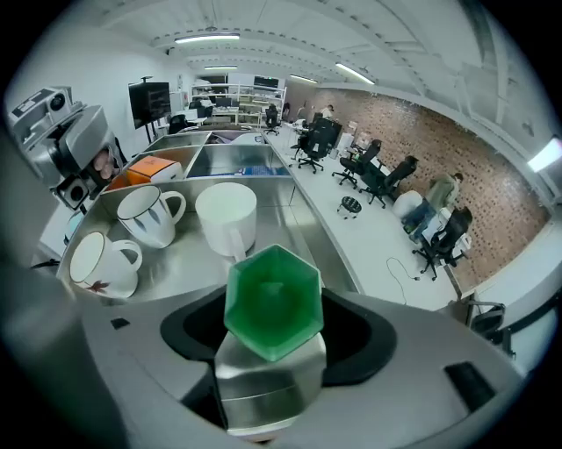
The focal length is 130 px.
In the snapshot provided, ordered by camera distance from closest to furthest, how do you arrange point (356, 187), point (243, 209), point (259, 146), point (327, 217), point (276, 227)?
point (243, 209), point (276, 227), point (259, 146), point (327, 217), point (356, 187)

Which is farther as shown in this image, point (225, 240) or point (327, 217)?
point (327, 217)

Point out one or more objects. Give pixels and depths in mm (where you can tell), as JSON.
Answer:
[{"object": "green cup", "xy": [271, 300]}, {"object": "cart", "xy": [189, 263], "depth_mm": 198}, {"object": "plain white mug", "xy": [226, 217], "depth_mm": 160}]

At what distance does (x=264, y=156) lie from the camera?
0.420m

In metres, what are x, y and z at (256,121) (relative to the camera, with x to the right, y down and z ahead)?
(-0.902, -4.404, 4.826)

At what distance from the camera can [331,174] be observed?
2967mm

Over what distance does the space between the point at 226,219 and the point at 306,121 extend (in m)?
6.979

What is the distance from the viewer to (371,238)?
5.959 feet

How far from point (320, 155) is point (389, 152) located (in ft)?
6.699

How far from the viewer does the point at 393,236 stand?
6.304 ft

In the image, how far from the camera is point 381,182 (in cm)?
214.3

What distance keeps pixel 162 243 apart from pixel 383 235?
262.9 centimetres

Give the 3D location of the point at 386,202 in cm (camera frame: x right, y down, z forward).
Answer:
(255.9, -50.8, 257.9)

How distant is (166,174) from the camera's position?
241mm

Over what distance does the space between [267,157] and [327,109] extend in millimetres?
4636

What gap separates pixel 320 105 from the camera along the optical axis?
13.680 ft

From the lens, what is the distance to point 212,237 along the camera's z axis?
0.584 ft

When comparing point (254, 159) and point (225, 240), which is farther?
point (254, 159)
